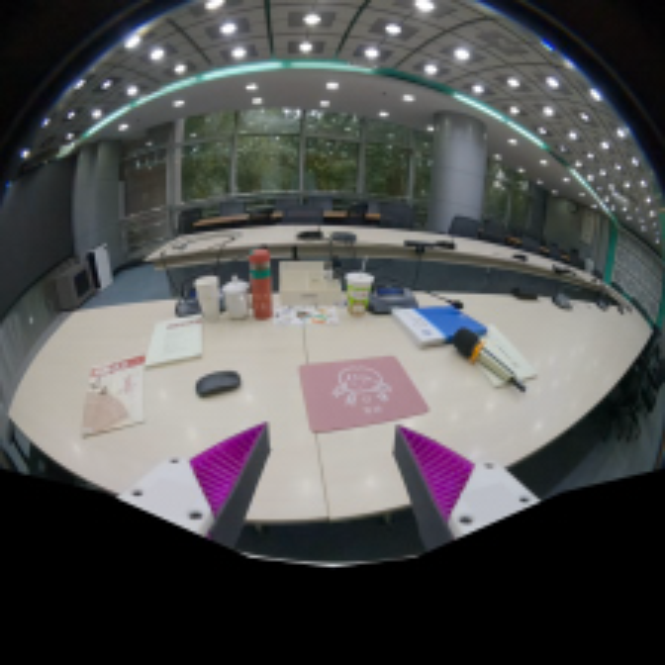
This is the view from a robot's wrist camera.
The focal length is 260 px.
Prompt: Point to a mouse, then give the depth in cm. Don't guess: give 'none' if it isn't shown.
Response: <218, 381>, 54.1 centimeters

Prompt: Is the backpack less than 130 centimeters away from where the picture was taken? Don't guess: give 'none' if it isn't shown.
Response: none

Prompt: Give the pixel coordinates of a pink mat. Don't guess: give 'none' if it isn't shown.
Response: <360, 390>

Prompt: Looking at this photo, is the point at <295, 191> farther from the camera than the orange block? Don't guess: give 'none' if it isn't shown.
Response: none

